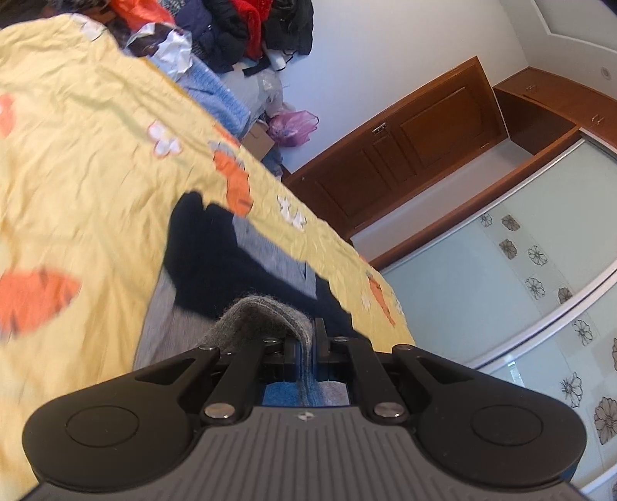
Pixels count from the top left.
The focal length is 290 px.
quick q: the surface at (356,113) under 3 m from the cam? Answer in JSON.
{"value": true}
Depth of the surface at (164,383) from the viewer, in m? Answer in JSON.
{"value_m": 0.07}
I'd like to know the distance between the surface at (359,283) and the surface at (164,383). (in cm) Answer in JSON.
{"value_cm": 72}
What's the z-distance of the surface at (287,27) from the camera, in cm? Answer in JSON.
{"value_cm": 137}
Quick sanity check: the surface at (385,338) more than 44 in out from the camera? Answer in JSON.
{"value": false}
